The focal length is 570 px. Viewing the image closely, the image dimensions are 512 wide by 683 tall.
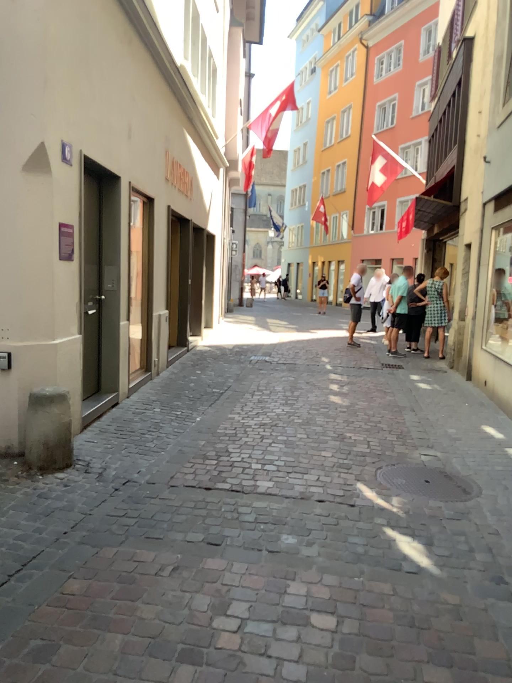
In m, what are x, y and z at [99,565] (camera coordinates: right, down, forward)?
(-0.76, 1.08, 2.69)

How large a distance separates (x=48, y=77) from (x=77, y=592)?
334 cm

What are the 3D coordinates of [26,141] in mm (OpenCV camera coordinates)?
(-1613, -1386, 3957)

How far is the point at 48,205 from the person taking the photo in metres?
4.11

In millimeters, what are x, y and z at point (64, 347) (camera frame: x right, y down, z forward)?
(-1489, 57, 4359)

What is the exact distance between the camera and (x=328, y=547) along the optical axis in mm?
2992

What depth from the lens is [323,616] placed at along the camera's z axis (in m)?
2.35

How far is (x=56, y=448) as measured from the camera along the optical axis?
3941mm

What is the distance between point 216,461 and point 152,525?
112cm

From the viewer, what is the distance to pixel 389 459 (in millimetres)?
4590

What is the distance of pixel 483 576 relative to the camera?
2.81 m

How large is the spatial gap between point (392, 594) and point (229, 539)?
2.93ft

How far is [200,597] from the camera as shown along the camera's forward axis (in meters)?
2.44

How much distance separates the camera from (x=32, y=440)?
153 inches

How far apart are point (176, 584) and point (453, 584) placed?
1.32 metres

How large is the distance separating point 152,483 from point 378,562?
64.1 inches

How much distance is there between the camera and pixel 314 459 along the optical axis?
4.43 m
